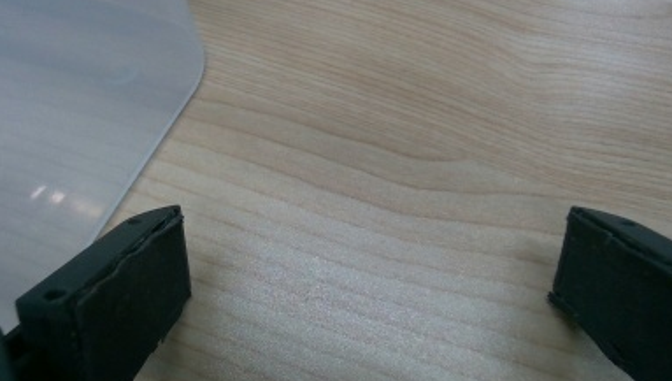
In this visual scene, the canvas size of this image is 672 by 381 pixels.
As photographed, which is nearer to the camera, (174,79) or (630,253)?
(630,253)

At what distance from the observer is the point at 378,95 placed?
12.8 cm

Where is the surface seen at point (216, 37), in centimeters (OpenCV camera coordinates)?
(-4.5, -5.7, 14.3)

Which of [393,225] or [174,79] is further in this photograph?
[174,79]

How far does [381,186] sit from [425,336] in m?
0.042

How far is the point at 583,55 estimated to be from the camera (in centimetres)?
13.6

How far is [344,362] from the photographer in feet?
0.290

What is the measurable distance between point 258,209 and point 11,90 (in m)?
0.098

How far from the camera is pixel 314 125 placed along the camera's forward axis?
122 millimetres

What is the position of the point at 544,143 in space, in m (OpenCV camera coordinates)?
(0.065, -0.015, 0.118)

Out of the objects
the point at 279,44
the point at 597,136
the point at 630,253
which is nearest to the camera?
the point at 630,253

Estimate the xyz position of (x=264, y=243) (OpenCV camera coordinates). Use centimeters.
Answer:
(-1.9, 1.4, 10.3)

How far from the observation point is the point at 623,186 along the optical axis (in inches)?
4.36

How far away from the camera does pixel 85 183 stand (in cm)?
11.1

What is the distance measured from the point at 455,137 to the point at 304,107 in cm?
4.9

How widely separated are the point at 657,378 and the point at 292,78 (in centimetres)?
12.0

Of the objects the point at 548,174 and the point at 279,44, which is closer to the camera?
the point at 548,174

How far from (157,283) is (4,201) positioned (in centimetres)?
7.2

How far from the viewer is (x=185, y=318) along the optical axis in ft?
0.309

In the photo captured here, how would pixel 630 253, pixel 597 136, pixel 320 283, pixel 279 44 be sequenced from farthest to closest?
pixel 279 44
pixel 597 136
pixel 320 283
pixel 630 253

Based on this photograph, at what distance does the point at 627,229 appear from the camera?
0.227 ft

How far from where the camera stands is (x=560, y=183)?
0.366ft

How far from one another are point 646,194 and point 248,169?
117 mm
